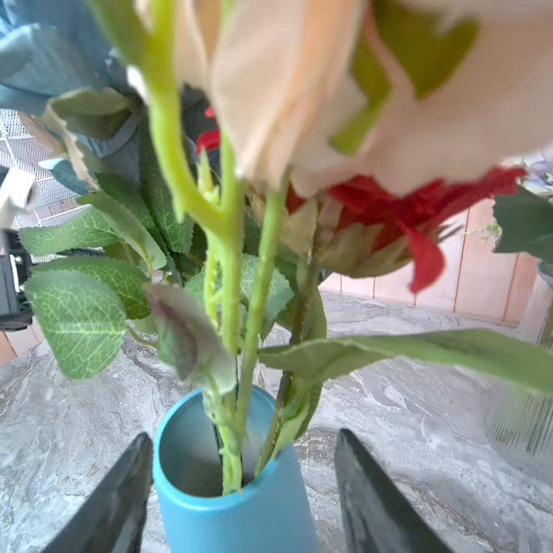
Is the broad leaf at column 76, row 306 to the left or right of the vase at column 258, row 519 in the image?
Left.
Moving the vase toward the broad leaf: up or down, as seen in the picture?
Up.
